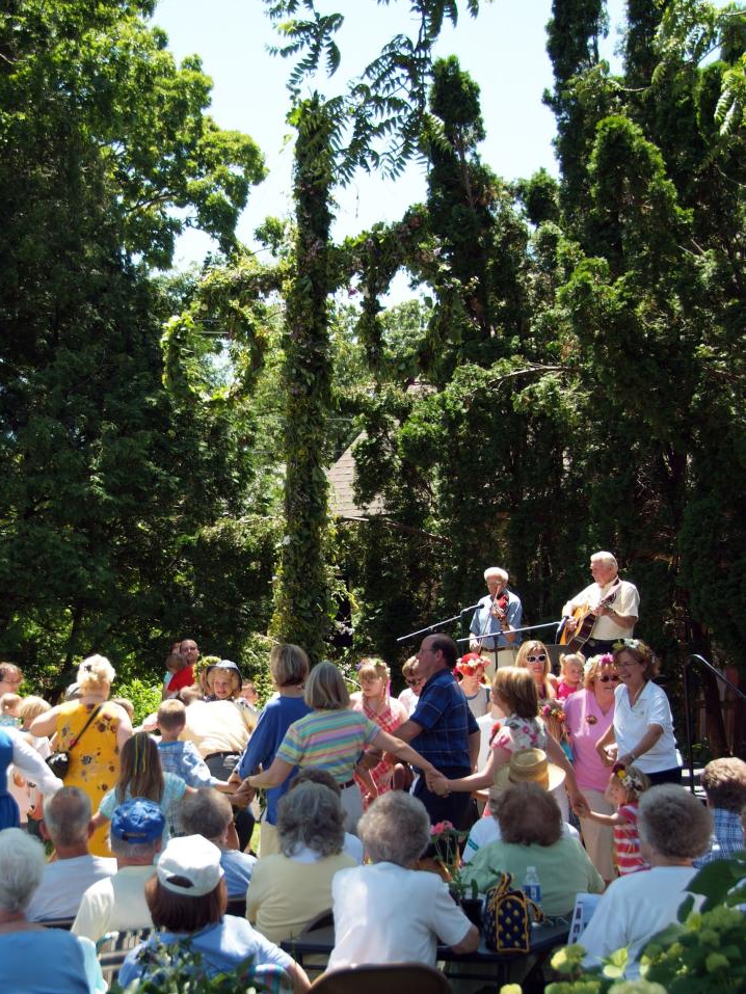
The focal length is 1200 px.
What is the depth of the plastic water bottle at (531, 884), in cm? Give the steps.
Edges: (532, 865), (535, 908)
Real size ~ 15.2 cm
Apparent size = sqrt((535 - 532)**2 + (908 - 865)**2) = 43 px
Depth = focal length * real size / apparent size = 1200 * 15.2 / 43 = 424.2 cm
